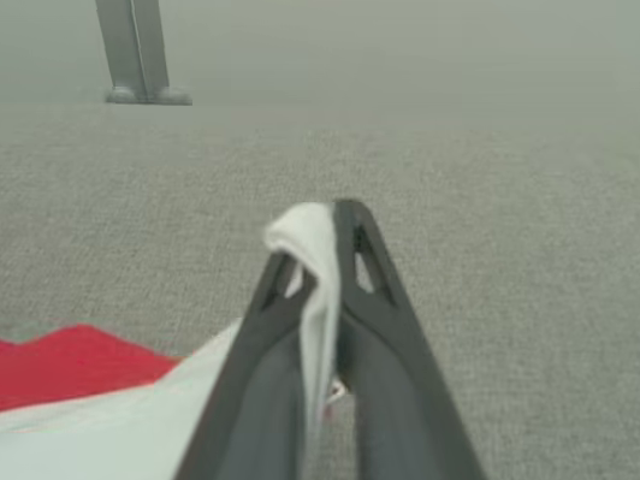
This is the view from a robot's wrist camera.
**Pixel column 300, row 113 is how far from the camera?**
About 39.5 cm.

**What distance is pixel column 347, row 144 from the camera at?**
About 36.0 cm.

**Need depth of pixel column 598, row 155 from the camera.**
About 36.0 cm.

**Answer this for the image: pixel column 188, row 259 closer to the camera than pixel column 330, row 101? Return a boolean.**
True

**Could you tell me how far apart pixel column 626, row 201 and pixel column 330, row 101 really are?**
About 44.6 cm.

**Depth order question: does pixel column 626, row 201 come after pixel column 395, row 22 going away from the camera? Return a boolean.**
False

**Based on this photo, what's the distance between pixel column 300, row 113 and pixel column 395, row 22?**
About 31.4 cm.

